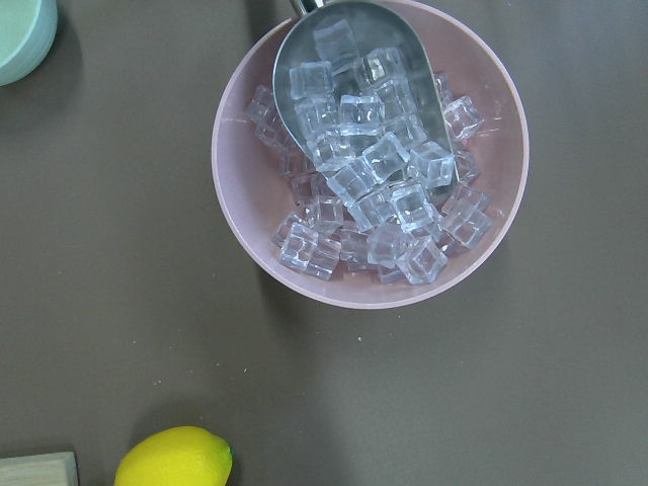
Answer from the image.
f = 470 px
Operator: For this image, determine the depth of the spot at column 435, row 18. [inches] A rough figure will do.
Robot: 12 inches
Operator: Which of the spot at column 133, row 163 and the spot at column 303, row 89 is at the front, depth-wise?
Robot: The spot at column 303, row 89
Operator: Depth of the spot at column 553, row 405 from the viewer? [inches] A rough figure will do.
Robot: 15 inches
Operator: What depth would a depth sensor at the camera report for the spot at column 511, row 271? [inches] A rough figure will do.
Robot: 15 inches
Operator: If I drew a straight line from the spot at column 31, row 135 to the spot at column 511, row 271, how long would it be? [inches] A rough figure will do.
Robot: 17 inches
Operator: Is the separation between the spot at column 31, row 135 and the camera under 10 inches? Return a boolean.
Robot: False
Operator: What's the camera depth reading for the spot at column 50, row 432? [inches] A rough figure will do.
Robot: 16 inches
